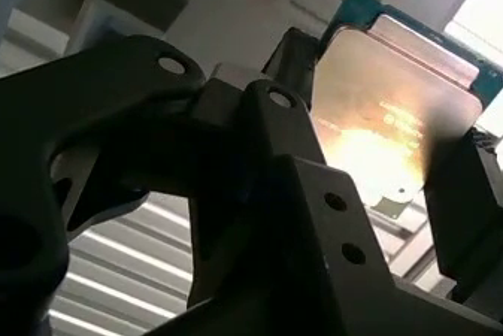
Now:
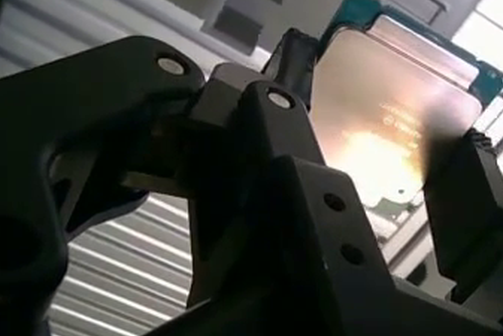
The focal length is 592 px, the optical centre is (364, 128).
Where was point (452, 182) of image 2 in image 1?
on the gripper
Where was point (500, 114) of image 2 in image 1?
hidden
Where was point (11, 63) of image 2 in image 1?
out of view
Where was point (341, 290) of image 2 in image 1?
on the gripper
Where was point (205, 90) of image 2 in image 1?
on the gripper
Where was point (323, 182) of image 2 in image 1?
on the gripper
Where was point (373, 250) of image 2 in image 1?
on the gripper
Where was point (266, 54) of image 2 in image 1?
hidden
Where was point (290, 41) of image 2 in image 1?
on the gripper
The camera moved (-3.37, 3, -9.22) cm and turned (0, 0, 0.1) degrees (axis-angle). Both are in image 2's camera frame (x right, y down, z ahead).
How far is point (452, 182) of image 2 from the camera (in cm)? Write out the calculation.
Match in image 1: it moves with the camera, so can't triangulate
Depth by eye ≈ 14.5 cm
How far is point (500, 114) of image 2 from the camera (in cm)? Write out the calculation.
Match in image 1: hidden, so can't triangulate
Depth by eye ≈ 42.2 cm
